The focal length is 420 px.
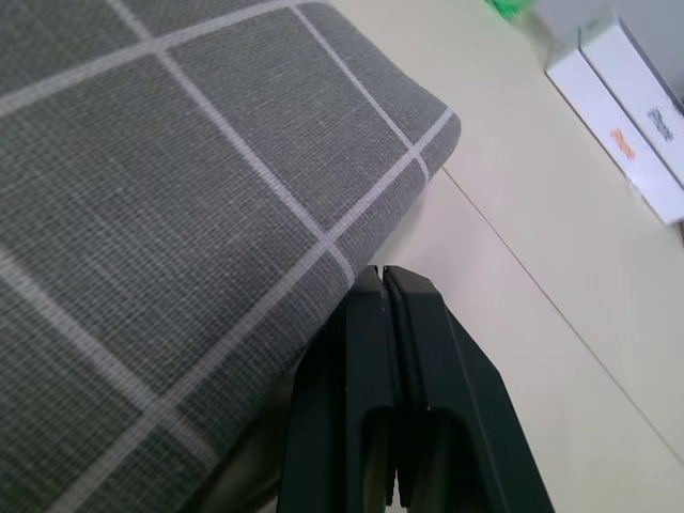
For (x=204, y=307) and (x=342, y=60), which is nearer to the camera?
(x=204, y=307)

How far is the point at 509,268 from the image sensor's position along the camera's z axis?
180mm

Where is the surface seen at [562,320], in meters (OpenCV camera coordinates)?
(0.103, 0.029, 0.190)

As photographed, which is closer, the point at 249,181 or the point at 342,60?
the point at 249,181

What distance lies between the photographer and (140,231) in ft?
0.20

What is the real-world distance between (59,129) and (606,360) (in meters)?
0.23

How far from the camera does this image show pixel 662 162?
1.156 ft

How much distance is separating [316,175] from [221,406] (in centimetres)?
4.2

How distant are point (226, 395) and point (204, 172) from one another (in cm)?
3.5

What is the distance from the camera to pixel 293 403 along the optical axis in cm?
5.6

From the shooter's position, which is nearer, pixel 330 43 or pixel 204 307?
pixel 204 307

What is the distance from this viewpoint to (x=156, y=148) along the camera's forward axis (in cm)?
6.6

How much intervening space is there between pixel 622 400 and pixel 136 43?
22.8 cm

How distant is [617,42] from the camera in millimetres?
316

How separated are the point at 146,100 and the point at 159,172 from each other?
0.041ft

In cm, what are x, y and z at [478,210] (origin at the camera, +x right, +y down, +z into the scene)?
(6.3, -2.0, 18.6)

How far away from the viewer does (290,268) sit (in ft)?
0.22

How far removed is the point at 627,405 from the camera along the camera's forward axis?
0.19 metres

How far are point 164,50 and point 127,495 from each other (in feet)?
0.22

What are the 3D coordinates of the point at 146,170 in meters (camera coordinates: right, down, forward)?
(-0.029, -0.013, 0.064)

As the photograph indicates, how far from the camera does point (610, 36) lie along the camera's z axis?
1.034ft
